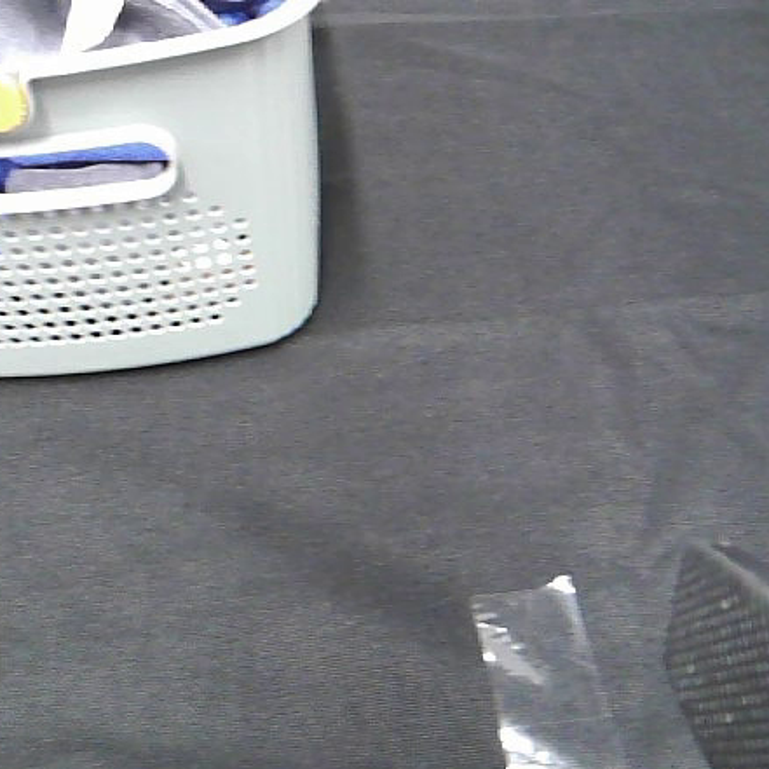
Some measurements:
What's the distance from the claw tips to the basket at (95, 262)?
Approx. 32.4 cm.
